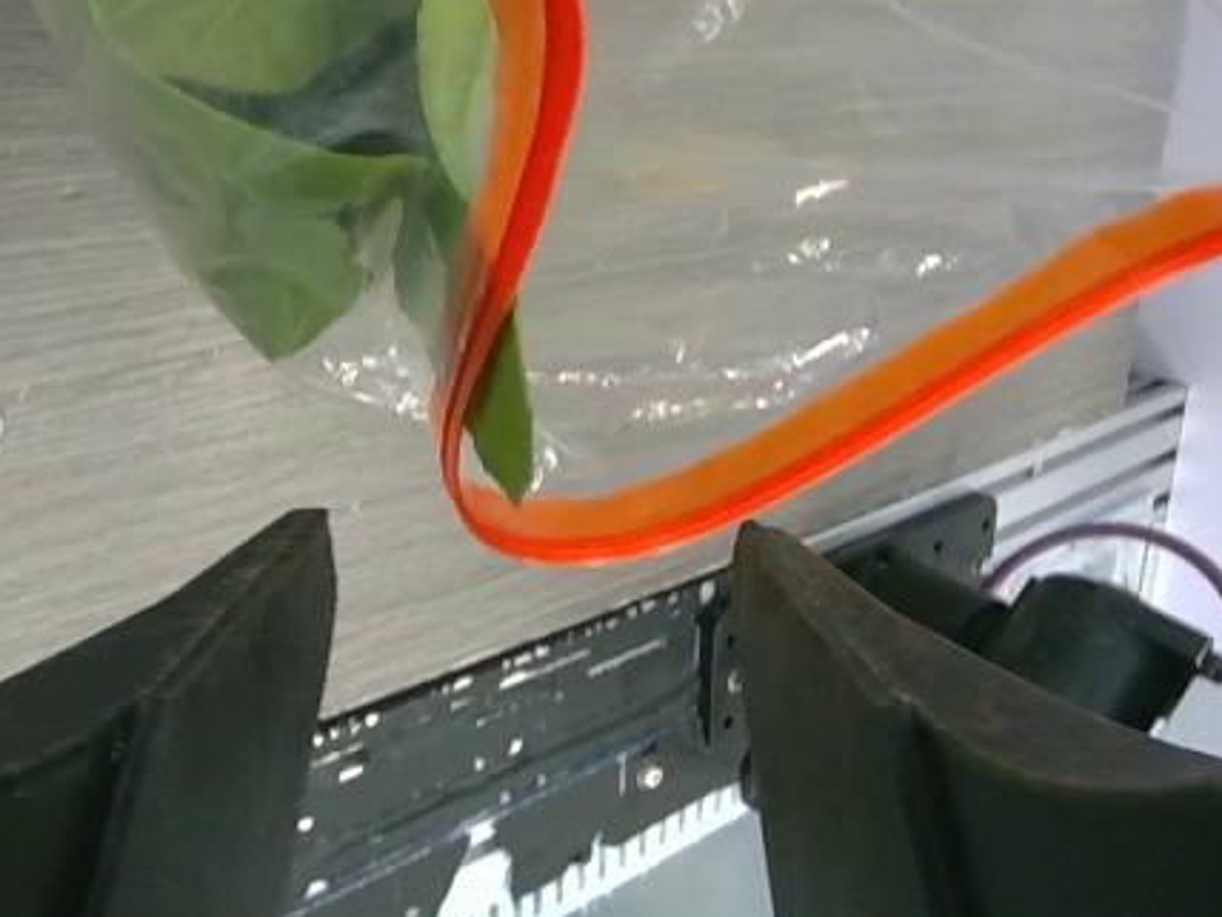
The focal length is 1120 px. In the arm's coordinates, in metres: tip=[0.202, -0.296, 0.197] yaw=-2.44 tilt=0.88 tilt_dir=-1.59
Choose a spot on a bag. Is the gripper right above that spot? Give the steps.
Bag: pixel (815, 15)
Spot straight below the gripper: (94, 326)
Offset right in the image ≈ 0.264 m
Offset up in the image ≈ 0.091 m
Image right, in the arm's axes = (cos(yaw), sin(yaw)) = (cos(-2.44), sin(-2.44)) = (-0.764, -0.645)
Image up, in the arm's axes = (-sin(yaw), cos(yaw)) = (0.645, -0.764)
Move = offset right * image right + offset up * image up = 0.264 * (-0.764, -0.645) + 0.091 * (0.645, -0.764) = (-0.143, -0.240) m
Goal = tip + move = (0.202, -0.296) + (-0.143, -0.240) = (0.059, -0.536) m
Distance to move = sqrt((-0.143)^2 + (-0.240)^2) = 0.279 m
Lined up (within 0.02 m)? 0.279 >= 0.02, so no
